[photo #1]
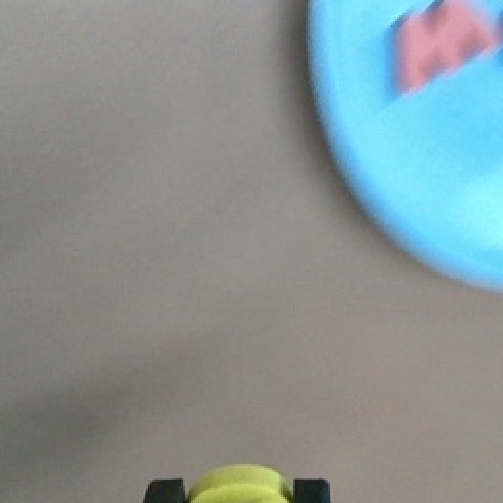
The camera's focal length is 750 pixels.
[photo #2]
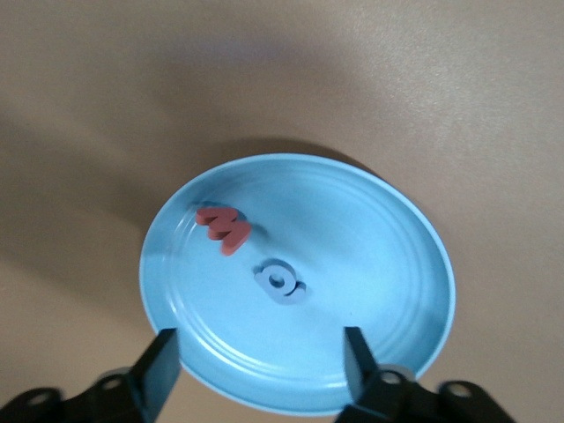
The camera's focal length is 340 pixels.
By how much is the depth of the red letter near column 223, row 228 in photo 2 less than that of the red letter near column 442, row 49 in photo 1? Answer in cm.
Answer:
3.5cm
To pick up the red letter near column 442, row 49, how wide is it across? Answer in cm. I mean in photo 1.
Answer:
About 2.2cm
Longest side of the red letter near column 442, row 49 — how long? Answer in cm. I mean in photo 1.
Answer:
About 3.4cm
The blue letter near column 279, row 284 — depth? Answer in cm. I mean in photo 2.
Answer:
About 22.5cm
